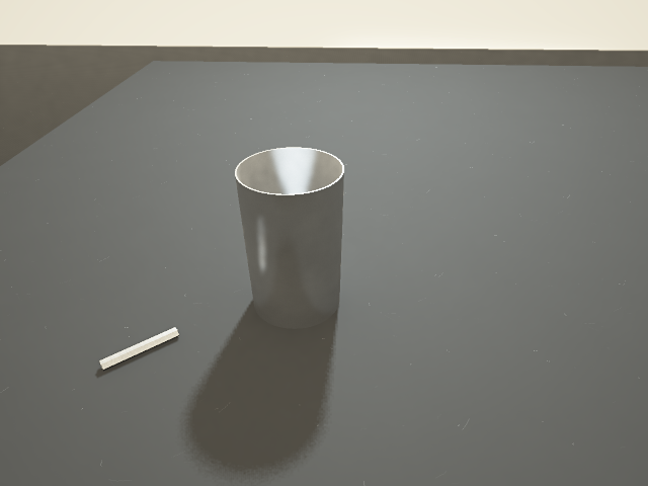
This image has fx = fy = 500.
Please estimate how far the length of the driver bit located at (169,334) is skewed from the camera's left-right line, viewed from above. approximately 37 deg
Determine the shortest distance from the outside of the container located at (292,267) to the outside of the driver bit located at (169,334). approximately 6.7 centimetres
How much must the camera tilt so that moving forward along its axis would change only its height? approximately 56 deg
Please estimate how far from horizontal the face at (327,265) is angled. approximately 89 deg
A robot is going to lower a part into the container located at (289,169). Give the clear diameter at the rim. approximately 8.0 centimetres
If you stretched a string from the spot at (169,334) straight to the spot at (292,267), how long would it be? approximately 11.7 centimetres
